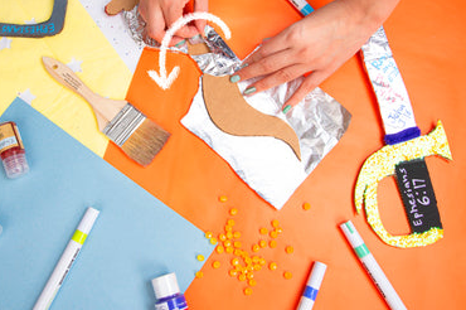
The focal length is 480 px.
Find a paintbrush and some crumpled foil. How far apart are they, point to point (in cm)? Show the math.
Paintbrush: pixel (115, 117), depth ~ 53.5 cm
Crumpled foil: pixel (261, 151), depth ~ 52.8 cm
Difference across the image ~ 16.5 cm
Depth difference = 53.5 - 52.8 = 0.7 cm
Total distance = sqrt(difference across the image**2 + depth difference**2) = sqrt(16.5**2 + 0.7**2) = 16.5 cm
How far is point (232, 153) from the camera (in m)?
0.529
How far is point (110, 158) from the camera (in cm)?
53.5
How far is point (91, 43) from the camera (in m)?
0.576
